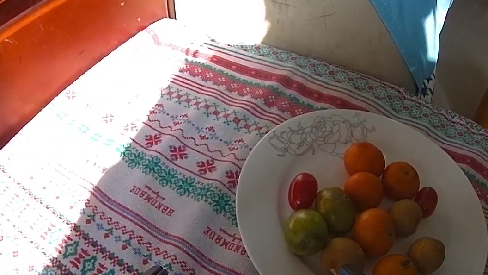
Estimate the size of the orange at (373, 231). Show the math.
Physical size ≈ 3.3 cm
Opposite edges: (369, 209), (378, 257)
Size in pixels = sqrt((378 - 369)^2 + (257 - 209)^2) = 49 px
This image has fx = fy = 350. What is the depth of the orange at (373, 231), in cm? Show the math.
Distance = focal length * physical size / size in pixels = 350 * 3.3 / 49 = 23.6 cm
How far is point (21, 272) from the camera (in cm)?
20.6
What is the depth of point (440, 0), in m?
0.257
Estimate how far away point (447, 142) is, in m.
0.305
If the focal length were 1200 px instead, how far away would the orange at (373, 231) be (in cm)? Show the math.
Distance = focal length * physical size / size in pixels = 1200 * 3.3 / 49 = 80.8 cm
